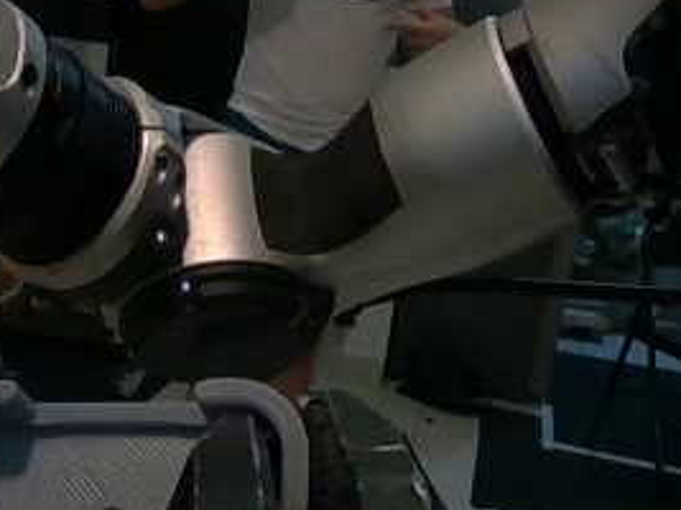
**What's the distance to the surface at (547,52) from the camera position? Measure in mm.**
287 mm.

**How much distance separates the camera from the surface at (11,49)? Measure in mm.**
262 mm.

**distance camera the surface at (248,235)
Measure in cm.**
32.3 cm.

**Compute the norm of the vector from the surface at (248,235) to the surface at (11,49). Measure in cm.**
9.5 cm.

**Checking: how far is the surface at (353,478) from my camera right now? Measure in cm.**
8.7 cm.

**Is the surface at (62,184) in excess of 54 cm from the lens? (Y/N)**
N.

